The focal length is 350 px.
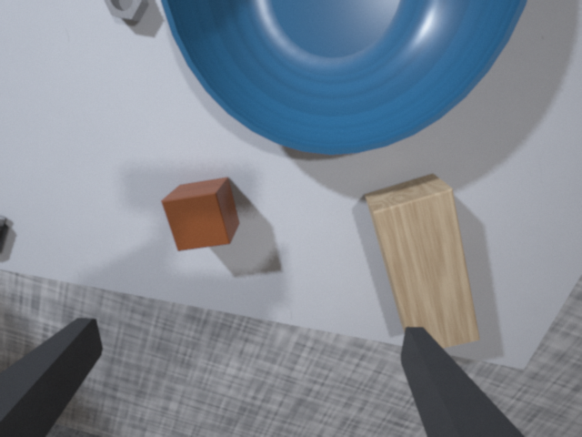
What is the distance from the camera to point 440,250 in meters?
0.210

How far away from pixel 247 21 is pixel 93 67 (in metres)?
0.100

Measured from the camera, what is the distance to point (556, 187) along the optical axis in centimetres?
22.7

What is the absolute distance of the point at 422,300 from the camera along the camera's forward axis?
0.734ft

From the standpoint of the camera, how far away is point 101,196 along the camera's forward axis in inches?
9.61

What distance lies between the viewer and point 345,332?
0.917ft

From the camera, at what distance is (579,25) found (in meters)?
0.192

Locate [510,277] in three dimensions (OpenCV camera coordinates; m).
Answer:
(0.160, 0.043, 0.253)

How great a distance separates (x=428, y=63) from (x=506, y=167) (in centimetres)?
9.0

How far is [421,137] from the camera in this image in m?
0.219

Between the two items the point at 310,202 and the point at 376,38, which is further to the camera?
the point at 310,202

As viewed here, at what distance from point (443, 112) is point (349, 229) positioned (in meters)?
0.100

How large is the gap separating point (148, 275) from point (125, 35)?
0.540 feet

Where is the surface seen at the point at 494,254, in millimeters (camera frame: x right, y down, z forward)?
(144, 26, 247)

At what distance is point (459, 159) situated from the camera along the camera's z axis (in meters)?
0.223

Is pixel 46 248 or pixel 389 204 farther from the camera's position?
pixel 46 248

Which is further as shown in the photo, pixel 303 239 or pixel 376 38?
pixel 303 239
